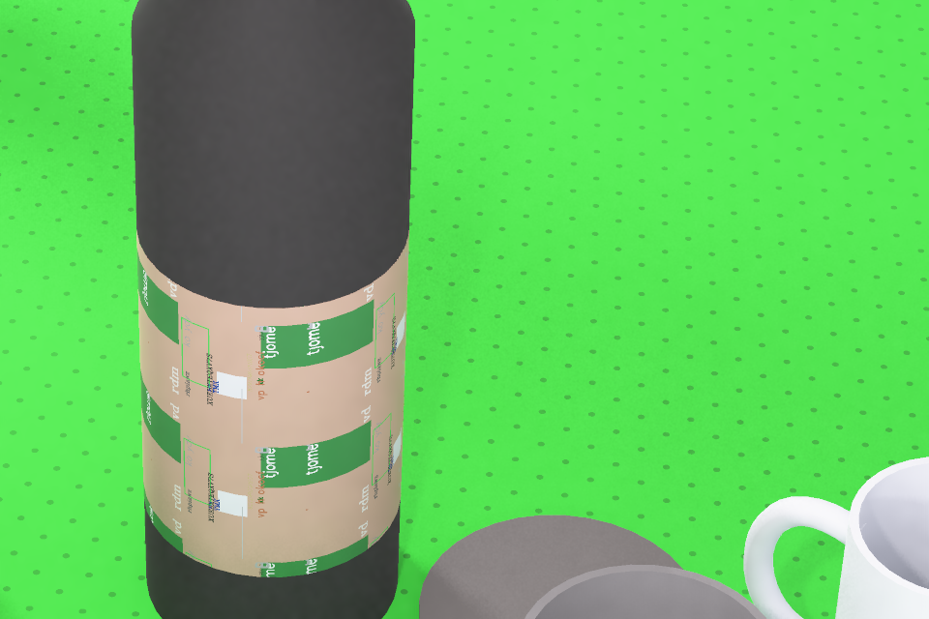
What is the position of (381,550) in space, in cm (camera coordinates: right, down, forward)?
(-2.8, 8.2, 122.1)

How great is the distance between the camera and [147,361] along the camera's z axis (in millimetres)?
1175

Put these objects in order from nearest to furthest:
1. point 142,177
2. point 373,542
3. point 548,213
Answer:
point 142,177, point 373,542, point 548,213

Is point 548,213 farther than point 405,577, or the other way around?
point 548,213

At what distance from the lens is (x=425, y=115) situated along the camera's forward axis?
4.845 ft

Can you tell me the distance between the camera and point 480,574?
4.123 ft

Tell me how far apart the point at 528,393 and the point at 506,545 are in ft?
0.294

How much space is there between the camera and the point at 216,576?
3.949 ft

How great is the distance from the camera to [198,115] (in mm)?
1087

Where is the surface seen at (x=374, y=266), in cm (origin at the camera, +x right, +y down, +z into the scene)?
(-2.9, -1.4, 113.6)

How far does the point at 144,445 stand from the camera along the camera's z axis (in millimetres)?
1205

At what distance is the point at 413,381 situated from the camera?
4.408 feet

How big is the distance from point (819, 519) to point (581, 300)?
9.30 inches

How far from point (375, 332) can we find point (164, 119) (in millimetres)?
107

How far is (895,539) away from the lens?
3.908ft

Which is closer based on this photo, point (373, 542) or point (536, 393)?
point (373, 542)

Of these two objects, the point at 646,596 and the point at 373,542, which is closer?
the point at 646,596

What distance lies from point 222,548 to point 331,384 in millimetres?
79

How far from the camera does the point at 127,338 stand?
4.453 feet

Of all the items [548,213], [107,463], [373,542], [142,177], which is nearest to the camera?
[142,177]

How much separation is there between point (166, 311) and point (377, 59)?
0.384 feet

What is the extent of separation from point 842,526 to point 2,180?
422 millimetres

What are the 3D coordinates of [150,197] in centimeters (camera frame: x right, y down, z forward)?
(-9.8, -3.5, 112.7)
